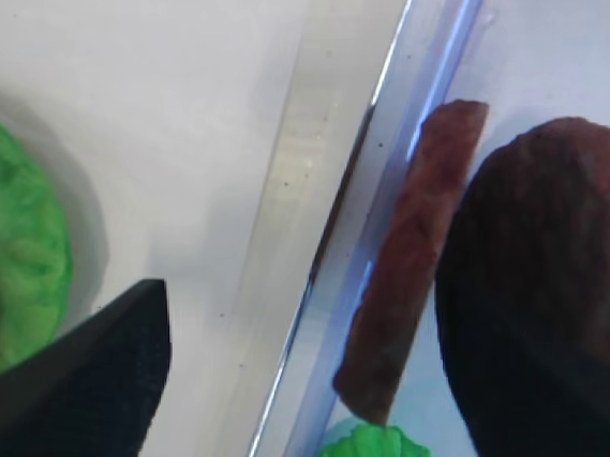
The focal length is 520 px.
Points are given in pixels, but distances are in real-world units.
Q1. How far from the spot at (x=32, y=257) is the spot at (x=345, y=160)? Tell me briefly.
A1. 108 mm

Q2. The spot at (x=64, y=1) is how far from the spot at (x=416, y=93)? Answer in a sentence.
A2. My estimate is 122 mm.

Q3. Range to the spot at (x=142, y=306)? Answer in a sentence.
A3. It's roughly 104 mm from the lens.

Q4. what depth is the spot at (x=345, y=160) at
Answer in a sentence.
A4. It's roughly 189 mm from the lens.

Q5. Tell me the distance from the viewpoint to the spot at (x=416, y=93). Tell me briefly.
A5. 187 mm from the camera.

Q6. Estimate the camera's range to the spot at (x=32, y=257). Answer in a sentence.
A6. It's 166 mm away.

Q7. Find the distance between the spot at (x=64, y=1) and the camera. Tell me briefly.
A7. 169 mm.

Q8. Depth of the spot at (x=502, y=21) from the viewer? Tell me briefly.
A8. Estimated at 183 mm.

